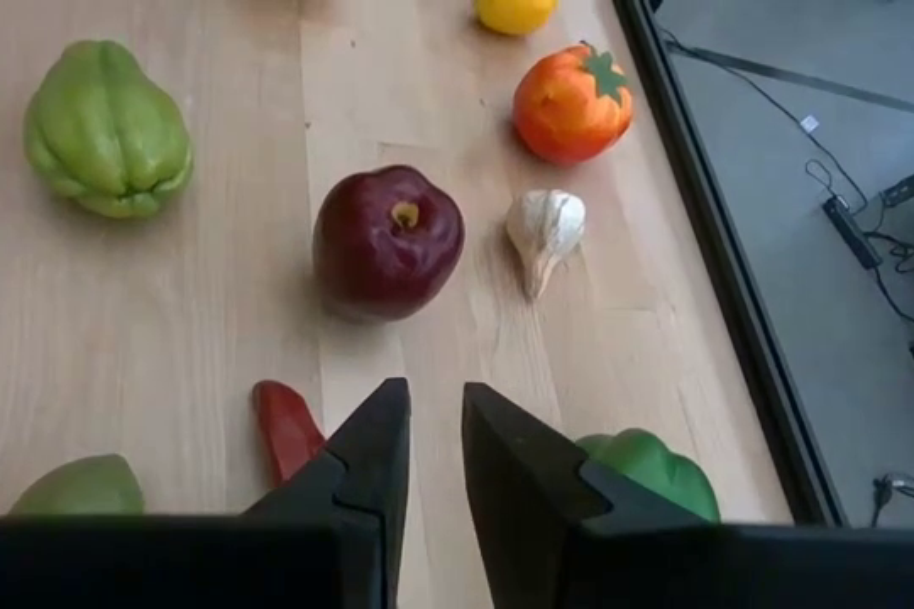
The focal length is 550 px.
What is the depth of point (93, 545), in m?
0.035
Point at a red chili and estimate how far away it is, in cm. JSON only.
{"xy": [288, 427], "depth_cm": 24.5}
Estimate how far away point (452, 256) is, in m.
0.253
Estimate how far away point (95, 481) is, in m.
0.206
